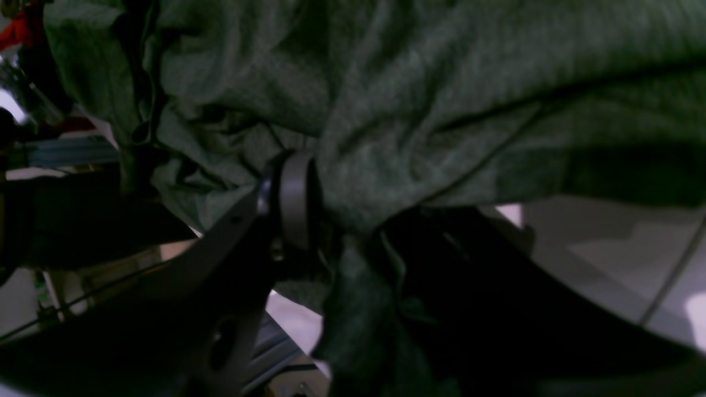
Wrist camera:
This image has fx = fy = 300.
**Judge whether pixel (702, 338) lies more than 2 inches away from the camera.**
Yes

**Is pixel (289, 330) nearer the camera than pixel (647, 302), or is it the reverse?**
Pixel (647, 302)

